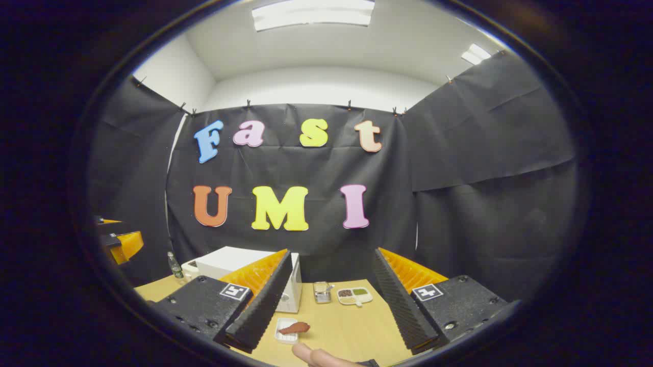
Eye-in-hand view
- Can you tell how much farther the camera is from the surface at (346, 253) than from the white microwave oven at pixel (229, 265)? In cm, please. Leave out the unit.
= 43.7
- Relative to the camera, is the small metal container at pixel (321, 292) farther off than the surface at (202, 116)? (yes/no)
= no
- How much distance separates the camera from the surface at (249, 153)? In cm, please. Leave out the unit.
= 98.4
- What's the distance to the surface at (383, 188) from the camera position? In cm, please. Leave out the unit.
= 101.1
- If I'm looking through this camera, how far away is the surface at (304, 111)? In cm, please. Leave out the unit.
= 109.4
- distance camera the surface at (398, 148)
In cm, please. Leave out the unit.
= 105.9
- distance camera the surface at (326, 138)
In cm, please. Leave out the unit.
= 105.8
